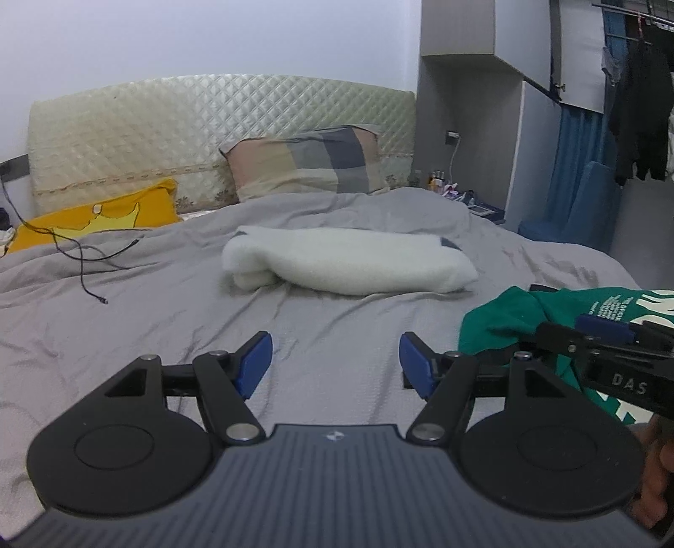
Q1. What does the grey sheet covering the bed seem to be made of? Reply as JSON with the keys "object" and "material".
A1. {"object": "grey bed sheet", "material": "fabric"}

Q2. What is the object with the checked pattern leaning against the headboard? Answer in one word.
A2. Pillow

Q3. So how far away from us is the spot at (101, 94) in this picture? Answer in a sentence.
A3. The camera is 80.7 centimetres from the spot at (101, 94).

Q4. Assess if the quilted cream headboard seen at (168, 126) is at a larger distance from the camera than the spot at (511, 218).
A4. no

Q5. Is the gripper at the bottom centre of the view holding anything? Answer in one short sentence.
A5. No, its fingers are open and it is holding nothing.

